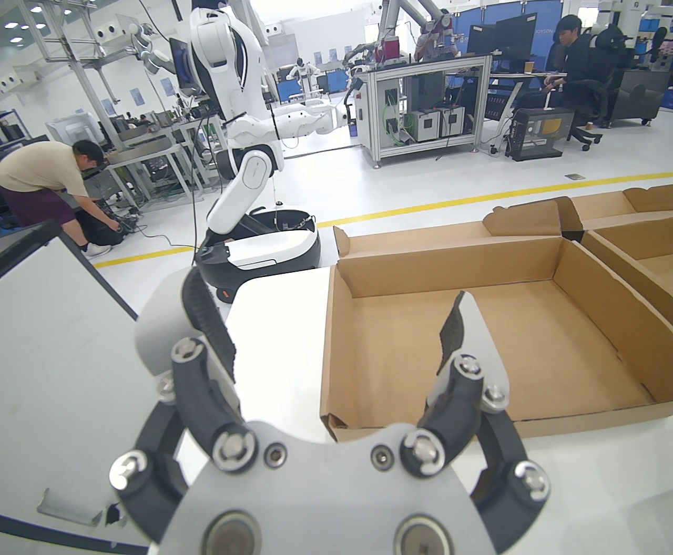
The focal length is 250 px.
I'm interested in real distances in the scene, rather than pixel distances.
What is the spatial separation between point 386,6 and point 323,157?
5.567 feet

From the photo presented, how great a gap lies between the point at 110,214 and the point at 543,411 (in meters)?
3.700

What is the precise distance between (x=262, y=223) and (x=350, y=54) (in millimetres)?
3476

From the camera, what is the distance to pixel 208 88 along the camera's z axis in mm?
891

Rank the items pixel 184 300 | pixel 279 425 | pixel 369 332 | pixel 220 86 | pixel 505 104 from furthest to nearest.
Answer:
pixel 505 104
pixel 220 86
pixel 369 332
pixel 279 425
pixel 184 300

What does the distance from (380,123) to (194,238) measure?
2.255m

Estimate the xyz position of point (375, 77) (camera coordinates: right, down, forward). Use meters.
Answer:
(0.459, -1.992, 2.376)

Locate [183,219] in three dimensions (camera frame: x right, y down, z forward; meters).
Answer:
(-1.580, -0.666, 2.694)

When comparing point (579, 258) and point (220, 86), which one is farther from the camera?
point (220, 86)

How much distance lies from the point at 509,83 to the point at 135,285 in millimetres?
4199

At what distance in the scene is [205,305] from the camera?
0.099m

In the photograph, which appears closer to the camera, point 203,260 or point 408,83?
point 203,260

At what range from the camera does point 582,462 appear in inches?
7.43

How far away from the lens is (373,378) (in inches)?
11.15

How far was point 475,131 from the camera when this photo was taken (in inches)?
108.12

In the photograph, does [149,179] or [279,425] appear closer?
[279,425]

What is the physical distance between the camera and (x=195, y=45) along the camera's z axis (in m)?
0.788

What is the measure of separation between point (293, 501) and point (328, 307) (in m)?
0.240

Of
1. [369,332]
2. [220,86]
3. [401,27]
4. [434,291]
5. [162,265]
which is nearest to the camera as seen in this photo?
[369,332]

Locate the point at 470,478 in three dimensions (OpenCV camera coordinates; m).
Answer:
(0.120, 0.166, 0.201)

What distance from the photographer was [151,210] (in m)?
3.092

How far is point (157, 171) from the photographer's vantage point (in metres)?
3.551

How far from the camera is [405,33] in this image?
301.7cm
